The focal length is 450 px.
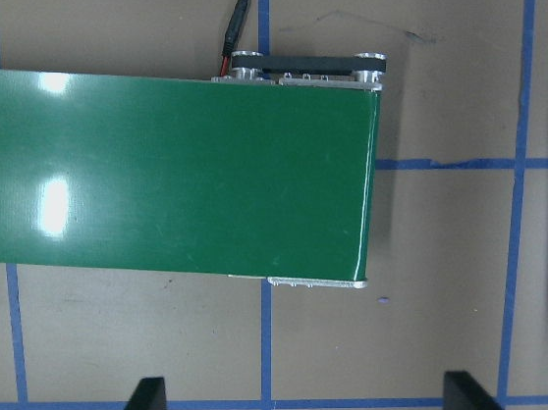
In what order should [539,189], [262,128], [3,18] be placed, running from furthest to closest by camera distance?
1. [539,189]
2. [3,18]
3. [262,128]

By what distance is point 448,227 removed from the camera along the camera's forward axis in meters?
0.430

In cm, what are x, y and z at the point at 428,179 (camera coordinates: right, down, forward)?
(14.4, -2.4, 42.3)

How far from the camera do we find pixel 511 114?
41.6 cm

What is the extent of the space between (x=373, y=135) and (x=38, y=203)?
10.47 inches

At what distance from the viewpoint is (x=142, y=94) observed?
343 millimetres

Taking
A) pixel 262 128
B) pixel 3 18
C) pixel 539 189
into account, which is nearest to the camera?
pixel 262 128

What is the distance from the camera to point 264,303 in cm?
43.7

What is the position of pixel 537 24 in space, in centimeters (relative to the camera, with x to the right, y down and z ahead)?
(23.5, -16.1, 40.6)

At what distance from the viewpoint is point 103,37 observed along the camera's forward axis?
0.401m

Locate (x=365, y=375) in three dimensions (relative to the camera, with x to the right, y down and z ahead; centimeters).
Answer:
(9.1, 16.9, 44.8)

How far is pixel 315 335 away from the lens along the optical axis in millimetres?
442

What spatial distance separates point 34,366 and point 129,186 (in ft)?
0.758

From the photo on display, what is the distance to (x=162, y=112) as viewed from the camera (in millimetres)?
345

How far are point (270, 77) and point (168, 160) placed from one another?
11.0 centimetres

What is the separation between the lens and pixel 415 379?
1.475ft

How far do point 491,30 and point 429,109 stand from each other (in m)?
0.086

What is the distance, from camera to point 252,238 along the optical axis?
35.8cm

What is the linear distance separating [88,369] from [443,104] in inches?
16.64

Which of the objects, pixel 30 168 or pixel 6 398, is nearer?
pixel 30 168

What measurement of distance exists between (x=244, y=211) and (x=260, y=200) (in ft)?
0.051

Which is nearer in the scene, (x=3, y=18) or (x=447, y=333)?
(x=3, y=18)
